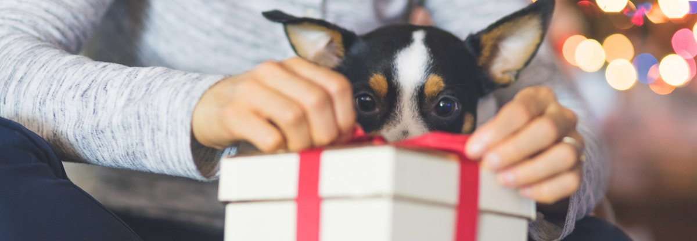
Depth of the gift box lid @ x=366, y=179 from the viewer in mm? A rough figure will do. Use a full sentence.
From the viewpoint of this photo, the gift box lid @ x=366, y=179 is 610 millimeters away.
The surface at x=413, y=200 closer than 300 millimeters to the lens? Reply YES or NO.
NO
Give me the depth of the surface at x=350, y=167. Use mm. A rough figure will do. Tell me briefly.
The depth at the surface at x=350, y=167 is 618 millimeters.
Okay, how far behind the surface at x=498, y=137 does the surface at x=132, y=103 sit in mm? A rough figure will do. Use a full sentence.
From the camera, the surface at x=132, y=103 is more distant than the surface at x=498, y=137 by 131 millimeters.
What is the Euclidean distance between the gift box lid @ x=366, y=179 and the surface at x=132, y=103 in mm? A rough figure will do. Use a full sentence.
As the crow flies, the gift box lid @ x=366, y=179 to the surface at x=132, y=103 is 249 millimeters.
